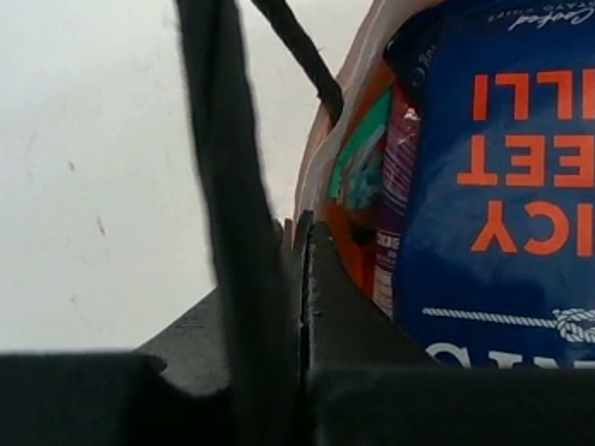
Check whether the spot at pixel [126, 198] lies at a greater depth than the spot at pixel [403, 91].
Yes
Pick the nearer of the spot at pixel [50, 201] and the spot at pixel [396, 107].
The spot at pixel [396, 107]
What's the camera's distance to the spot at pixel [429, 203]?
About 17.0 centimeters
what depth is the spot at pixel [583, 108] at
About 15.9 centimeters
